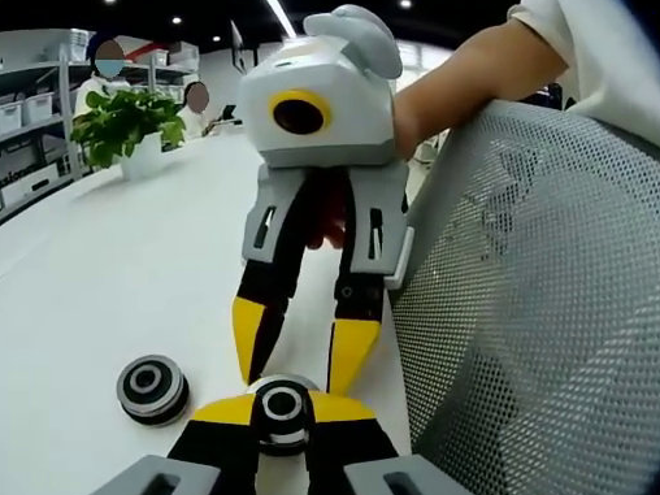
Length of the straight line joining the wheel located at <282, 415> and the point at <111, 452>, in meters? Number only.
0.104
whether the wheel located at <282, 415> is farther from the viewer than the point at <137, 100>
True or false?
false
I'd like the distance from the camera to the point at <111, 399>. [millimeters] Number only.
110
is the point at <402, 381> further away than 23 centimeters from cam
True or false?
false
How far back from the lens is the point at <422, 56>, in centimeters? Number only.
448.5
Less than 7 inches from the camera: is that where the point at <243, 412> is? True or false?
true
